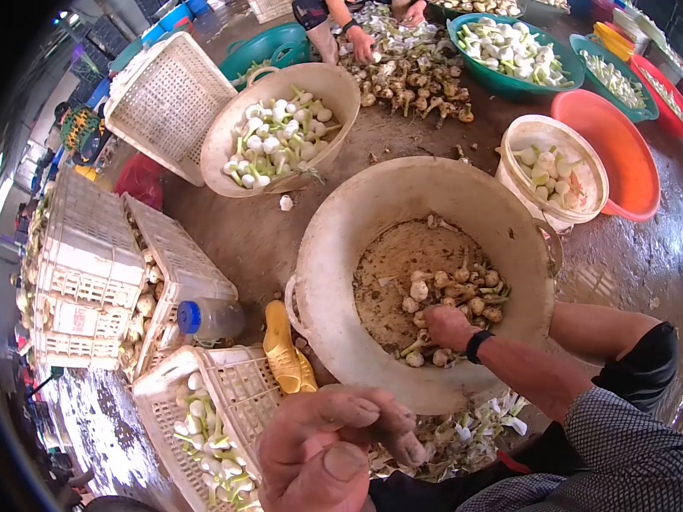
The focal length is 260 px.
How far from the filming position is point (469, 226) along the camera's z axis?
0.607 m

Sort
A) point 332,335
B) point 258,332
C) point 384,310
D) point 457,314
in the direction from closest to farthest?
point 457,314 → point 332,335 → point 384,310 → point 258,332

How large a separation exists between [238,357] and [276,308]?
0.178 m

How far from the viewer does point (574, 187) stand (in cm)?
45.5

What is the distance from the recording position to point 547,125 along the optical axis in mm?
417

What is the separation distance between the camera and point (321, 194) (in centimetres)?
77.2

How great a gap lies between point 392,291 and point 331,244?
7.55 inches

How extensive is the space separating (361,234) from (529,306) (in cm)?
43.8

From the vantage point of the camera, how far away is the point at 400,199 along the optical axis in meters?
0.620

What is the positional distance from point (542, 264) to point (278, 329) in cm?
64.7

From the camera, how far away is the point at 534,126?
43.2 centimetres

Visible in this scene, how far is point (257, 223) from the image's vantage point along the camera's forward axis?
0.793 metres

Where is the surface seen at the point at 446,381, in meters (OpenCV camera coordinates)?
(0.222, 0.274, 0.489)

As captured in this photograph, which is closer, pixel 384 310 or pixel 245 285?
pixel 384 310

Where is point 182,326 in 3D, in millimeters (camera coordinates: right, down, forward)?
(-372, 155, 506)

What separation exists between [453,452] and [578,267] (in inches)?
24.17

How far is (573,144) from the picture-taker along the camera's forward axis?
396 millimetres

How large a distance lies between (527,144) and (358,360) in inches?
26.18

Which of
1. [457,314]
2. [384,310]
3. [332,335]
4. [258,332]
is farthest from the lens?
[258,332]

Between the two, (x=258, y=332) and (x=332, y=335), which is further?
(x=258, y=332)

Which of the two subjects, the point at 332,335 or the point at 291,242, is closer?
the point at 332,335

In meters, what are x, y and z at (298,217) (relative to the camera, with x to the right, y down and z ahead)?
(-0.128, -0.114, 0.764)

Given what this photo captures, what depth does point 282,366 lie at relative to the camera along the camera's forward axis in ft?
1.905
